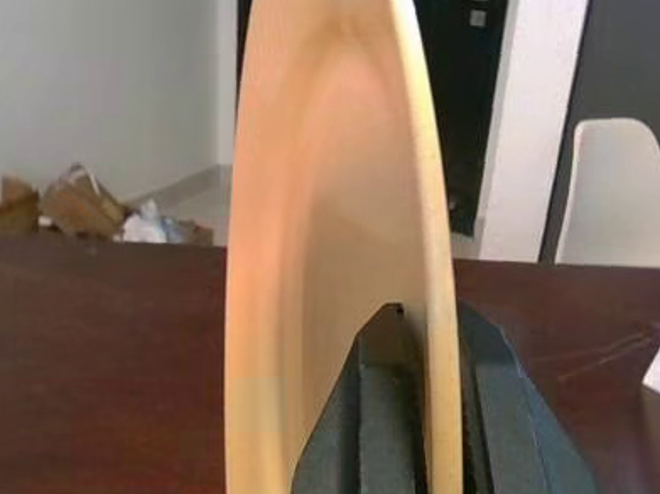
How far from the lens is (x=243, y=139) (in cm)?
19.8

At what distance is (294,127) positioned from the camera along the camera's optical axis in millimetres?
183

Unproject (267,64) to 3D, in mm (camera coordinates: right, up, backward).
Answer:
(-17, 49, -180)

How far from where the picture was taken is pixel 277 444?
20.1cm

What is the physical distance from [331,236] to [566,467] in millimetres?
97

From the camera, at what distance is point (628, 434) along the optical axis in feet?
1.347

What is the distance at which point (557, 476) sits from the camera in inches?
2.78

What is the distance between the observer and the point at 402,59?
0.254 feet

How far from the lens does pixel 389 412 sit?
0.077 meters

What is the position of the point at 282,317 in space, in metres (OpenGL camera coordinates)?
(-0.014, -0.021, -0.204)

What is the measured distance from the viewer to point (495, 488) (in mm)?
67

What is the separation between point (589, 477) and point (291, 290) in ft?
0.441

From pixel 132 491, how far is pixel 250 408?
16.7cm

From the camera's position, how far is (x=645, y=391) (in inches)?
17.90

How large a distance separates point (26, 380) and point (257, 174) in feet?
0.976

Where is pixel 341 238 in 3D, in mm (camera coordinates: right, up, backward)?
(2, 2, -154)
